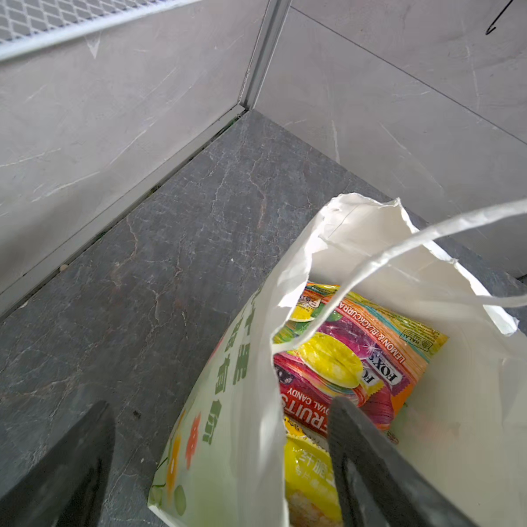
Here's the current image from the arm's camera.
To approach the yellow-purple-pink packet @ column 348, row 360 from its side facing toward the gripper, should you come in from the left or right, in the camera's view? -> left
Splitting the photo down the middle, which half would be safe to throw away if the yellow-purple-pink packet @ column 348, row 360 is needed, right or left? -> left
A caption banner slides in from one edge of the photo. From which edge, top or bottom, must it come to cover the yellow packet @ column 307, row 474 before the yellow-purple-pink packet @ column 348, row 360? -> bottom
